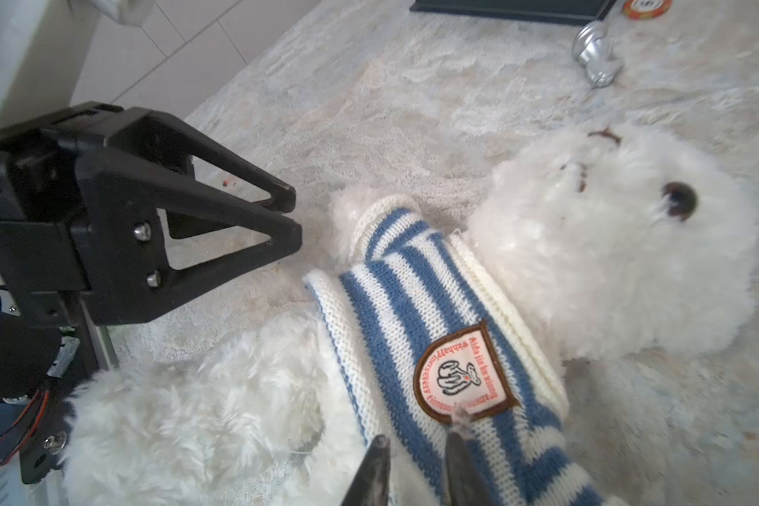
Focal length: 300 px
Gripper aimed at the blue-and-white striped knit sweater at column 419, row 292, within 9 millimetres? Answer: no
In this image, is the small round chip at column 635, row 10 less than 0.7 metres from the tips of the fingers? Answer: yes
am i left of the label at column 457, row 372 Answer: yes
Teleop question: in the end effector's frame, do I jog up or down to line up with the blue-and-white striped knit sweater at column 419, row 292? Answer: up
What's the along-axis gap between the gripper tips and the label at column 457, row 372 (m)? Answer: approx. 0.029 metres
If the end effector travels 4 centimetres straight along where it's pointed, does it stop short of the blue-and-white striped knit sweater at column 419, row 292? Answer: yes
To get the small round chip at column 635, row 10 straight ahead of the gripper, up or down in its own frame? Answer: up
